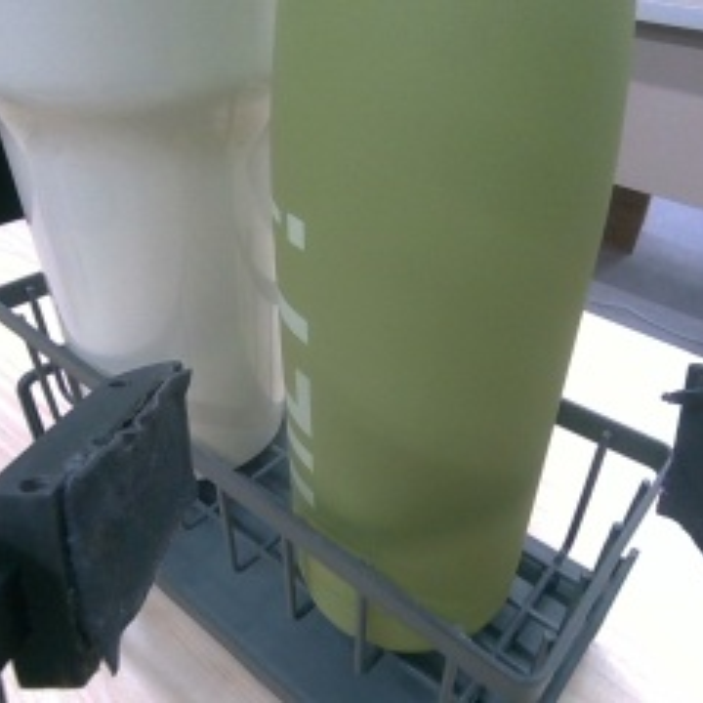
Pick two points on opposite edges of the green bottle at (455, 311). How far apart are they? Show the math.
Real span ~ 5.8 cm
Edge pixels: (287, 303), (577, 317)
Apparent span = sqrt((577 - 287)**2 + (317 - 303)**2) = 290 px
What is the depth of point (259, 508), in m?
0.166
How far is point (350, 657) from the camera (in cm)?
21.4
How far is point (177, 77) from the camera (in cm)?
15.0
